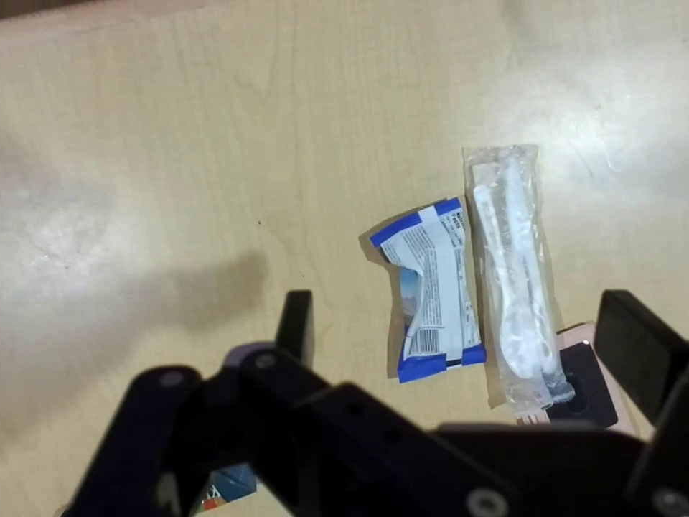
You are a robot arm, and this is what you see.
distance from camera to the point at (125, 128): 0.395 m
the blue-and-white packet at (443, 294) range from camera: 0.384 m
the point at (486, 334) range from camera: 0.415 m
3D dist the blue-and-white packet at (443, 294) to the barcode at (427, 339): 0.040 m
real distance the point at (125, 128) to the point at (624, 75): 0.372 m
